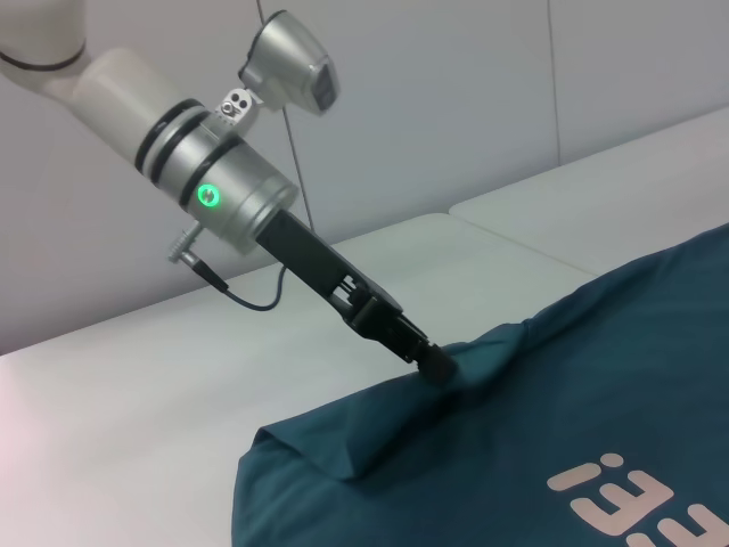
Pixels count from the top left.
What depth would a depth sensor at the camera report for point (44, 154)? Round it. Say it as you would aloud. Seventy-five centimetres.
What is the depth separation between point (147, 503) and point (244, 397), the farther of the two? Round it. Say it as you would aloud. Ten centimetres.
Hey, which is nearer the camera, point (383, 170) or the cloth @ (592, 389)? The cloth @ (592, 389).
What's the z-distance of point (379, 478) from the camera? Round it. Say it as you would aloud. Forty-six centimetres.
